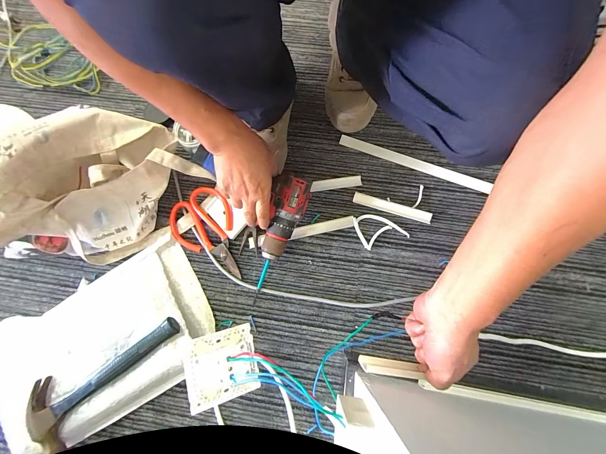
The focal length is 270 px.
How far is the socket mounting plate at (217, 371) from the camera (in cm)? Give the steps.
Edges: (185, 384), (256, 363)
True size ≈ 9.1 cm
Apparent size = √((256 - 185)² + (384 - 363)²) = 74 px
Depth = focal length × true size / apparent size = 270 × 9.1 / 74 = 33.2 cm
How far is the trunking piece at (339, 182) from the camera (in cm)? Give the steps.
Edges: (310, 187), (361, 180)
True size ≈ 10.1 cm
Apparent size = √((361 - 310)² + (187 - 180)²) = 51 px
Depth = focal length × true size / apparent size = 270 × 10.1 / 51 = 53.5 cm
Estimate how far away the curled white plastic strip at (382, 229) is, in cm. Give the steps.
Edges: (356, 233), (409, 233)
True size ≈ 9.9 cm
Apparent size = 409 - 356 = 53 px
Depth = focal length × true size / apparent size = 270 × 9.9 / 53 = 50.4 cm
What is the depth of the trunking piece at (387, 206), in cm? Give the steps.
Edges: (353, 197), (431, 219)
True size ≈ 15.5 cm
Apparent size = √((431 - 353)² + (219 - 197)²) = 81 px
Depth = focal length × true size / apparent size = 270 × 15.5 / 81 = 51.7 cm
